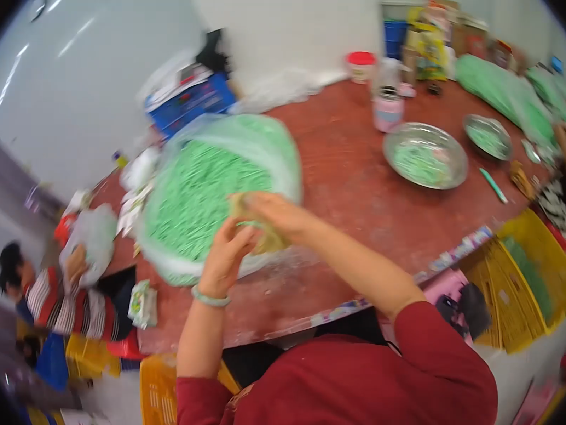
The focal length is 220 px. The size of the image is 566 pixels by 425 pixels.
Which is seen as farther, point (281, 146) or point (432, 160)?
point (281, 146)

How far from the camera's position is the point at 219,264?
0.324 m

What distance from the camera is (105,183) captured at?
1.268 metres

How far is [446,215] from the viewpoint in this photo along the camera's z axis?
0.449 meters

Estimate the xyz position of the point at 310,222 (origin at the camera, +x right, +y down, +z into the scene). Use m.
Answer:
(0.042, 0.015, 0.332)

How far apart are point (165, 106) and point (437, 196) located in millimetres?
970

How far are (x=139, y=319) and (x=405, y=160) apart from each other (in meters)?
0.924

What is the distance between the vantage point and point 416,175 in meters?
0.502

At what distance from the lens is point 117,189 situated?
1.283 m

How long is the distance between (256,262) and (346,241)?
23.6 centimetres

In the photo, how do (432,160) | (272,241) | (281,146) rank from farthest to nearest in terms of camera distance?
(281,146) → (432,160) → (272,241)

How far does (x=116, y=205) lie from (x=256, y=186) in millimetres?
1376

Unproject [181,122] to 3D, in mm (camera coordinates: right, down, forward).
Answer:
(-419, -369, 772)

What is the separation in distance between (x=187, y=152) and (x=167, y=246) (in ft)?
1.115

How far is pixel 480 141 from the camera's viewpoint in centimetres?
47.8

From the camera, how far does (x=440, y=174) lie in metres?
0.482

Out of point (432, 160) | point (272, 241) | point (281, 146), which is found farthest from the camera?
point (281, 146)

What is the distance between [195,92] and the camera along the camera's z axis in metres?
0.679

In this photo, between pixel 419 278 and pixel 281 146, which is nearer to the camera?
pixel 419 278

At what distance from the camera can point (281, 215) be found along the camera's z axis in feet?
1.104

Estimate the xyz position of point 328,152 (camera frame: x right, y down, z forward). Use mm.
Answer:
(142, -188, 647)

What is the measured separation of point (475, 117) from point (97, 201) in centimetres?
232.1

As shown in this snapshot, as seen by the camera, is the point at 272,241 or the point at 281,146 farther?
the point at 281,146
